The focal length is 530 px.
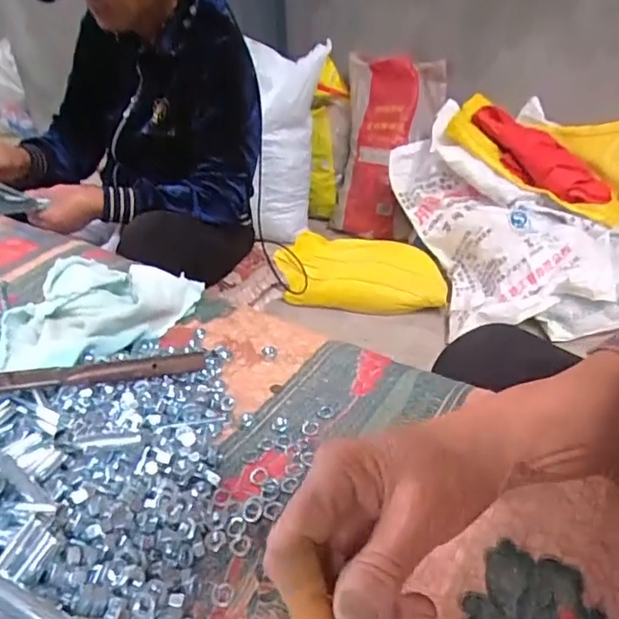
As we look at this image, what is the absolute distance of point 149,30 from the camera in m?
0.860

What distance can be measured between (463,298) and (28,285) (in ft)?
3.889

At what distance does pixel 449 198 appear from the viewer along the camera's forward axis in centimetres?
162.6

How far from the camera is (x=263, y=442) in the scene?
1.294ft

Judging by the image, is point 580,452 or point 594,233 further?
point 594,233

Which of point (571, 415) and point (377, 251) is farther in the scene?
point (377, 251)

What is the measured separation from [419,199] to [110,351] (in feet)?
4.472

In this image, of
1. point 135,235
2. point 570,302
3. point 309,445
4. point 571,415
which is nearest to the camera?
point 571,415

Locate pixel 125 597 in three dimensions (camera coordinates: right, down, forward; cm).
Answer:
(-9.4, 14.7, 26.9)

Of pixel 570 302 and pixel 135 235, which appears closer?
pixel 135 235

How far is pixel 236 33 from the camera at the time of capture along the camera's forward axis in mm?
875

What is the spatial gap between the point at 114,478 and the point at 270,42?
6.402ft

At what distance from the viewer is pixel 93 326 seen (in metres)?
0.460

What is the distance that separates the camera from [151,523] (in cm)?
31.3

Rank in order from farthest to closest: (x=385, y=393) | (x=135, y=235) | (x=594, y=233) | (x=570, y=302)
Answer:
(x=594, y=233) → (x=570, y=302) → (x=135, y=235) → (x=385, y=393)

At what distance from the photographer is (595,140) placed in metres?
1.852

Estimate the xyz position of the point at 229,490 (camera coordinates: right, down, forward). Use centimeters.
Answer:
(-5.5, 12.4, 36.1)

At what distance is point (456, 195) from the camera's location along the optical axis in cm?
162.1

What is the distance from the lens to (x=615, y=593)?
1.002 feet

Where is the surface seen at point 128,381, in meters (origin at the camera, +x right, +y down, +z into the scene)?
(-0.144, 0.057, 0.419)

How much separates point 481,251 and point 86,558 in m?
1.412

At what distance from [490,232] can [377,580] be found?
144.1 centimetres

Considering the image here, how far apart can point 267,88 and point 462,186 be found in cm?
71.8
